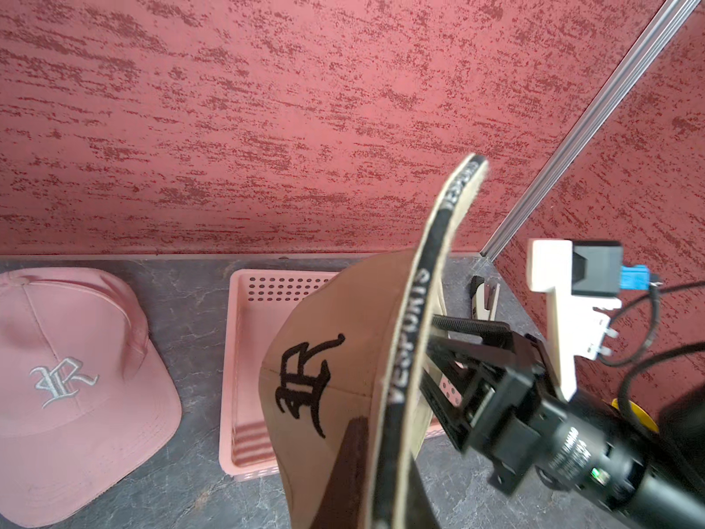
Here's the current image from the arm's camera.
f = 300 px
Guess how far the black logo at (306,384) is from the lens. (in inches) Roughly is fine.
5in
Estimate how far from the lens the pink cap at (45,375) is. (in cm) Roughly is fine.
31cm
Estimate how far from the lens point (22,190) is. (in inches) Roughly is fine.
17in
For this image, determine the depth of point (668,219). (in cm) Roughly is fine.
51cm
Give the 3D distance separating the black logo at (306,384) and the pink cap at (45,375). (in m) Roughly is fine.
0.33m
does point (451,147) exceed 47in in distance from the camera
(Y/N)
N
